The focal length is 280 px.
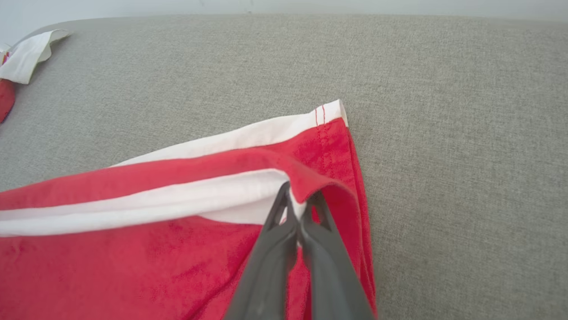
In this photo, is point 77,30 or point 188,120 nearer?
point 188,120

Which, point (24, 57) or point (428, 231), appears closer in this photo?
point (428, 231)

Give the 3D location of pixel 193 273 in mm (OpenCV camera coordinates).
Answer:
(-50, 63, 153)

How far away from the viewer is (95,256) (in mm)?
179

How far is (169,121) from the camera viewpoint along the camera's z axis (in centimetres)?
23.0

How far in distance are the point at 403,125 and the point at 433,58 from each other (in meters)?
0.06

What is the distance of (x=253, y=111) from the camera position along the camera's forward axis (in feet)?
0.67

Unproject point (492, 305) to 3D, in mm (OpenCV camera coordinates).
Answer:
(88, 62, 103)

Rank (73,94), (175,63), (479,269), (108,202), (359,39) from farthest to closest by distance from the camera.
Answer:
(73,94)
(175,63)
(359,39)
(108,202)
(479,269)

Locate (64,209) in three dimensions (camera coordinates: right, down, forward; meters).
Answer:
(-0.141, 0.032, 0.186)

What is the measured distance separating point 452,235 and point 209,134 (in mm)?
167

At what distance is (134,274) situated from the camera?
166mm

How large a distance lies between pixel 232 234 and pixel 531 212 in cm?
15.1

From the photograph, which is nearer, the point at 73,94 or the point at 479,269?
the point at 479,269

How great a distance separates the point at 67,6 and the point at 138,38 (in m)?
0.46

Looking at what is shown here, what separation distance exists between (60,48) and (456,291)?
50.8 cm

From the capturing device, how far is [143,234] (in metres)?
0.17

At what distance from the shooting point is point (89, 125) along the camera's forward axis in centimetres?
26.6

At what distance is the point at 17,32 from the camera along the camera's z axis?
2.709ft

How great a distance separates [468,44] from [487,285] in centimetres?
15.4

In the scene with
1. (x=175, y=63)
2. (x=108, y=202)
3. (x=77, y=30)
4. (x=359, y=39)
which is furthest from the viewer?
(x=77, y=30)

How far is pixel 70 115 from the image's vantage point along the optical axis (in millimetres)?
287

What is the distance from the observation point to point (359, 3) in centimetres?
35.9
